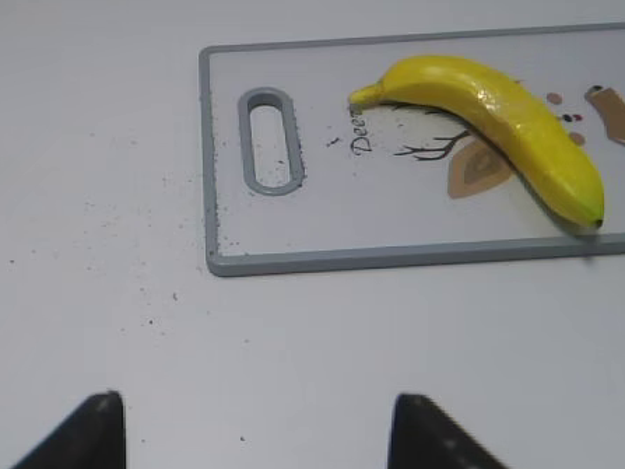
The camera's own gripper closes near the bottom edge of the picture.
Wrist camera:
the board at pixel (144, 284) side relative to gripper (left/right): Left
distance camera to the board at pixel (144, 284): 0.42 metres
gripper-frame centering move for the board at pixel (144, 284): 0.06 metres left, then 0.09 metres down
